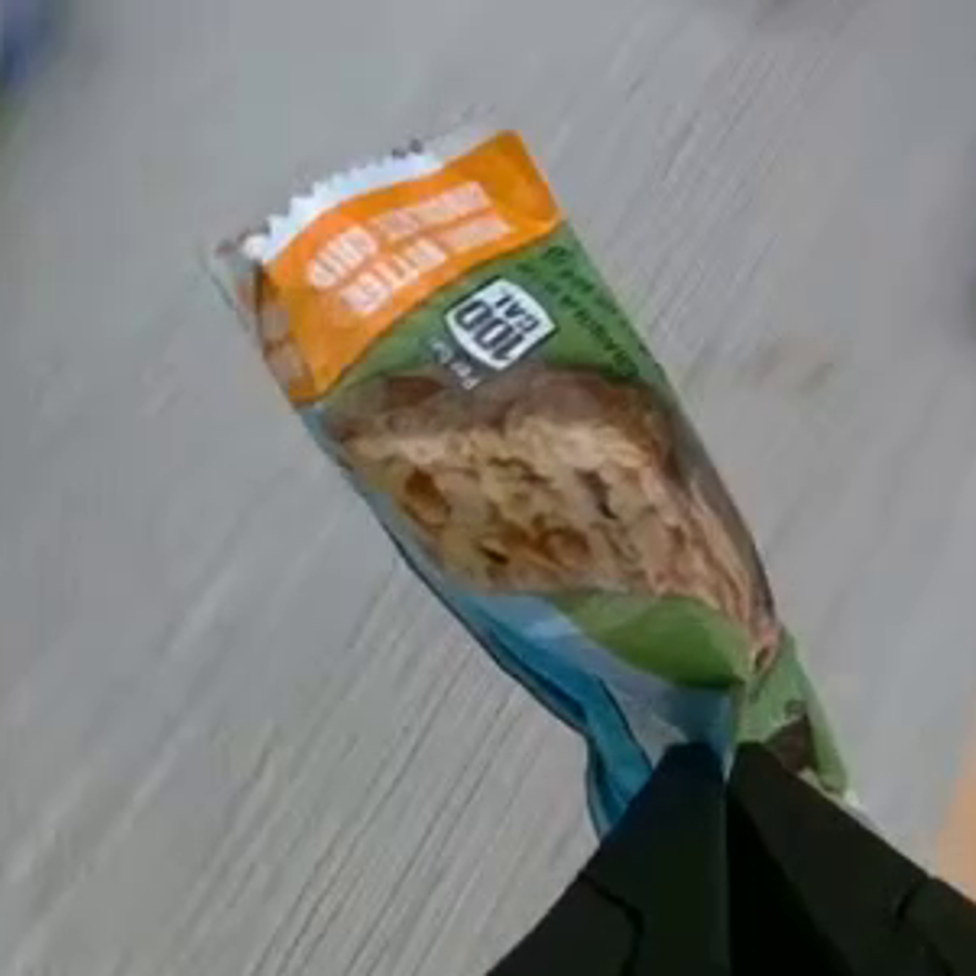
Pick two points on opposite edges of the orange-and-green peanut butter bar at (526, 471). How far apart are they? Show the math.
Real size ≈ 6.9 cm
Endpoints: (345, 171), (687, 737)
Size in pixels = √((687 − 345)² + (737 − 171)²) = 661 px
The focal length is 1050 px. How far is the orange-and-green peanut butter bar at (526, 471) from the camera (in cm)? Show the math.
Depth = focal length × real size / size in pixels = 1050 × 6.9 / 661 = 11.0 cm
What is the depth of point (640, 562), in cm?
10.1
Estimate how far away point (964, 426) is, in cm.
28.8
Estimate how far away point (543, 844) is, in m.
0.227
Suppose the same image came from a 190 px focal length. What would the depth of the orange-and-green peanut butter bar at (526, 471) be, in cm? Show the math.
Depth = focal length × real size / size in pixels = 190 × 6.9 / 661 = 2.0 cm
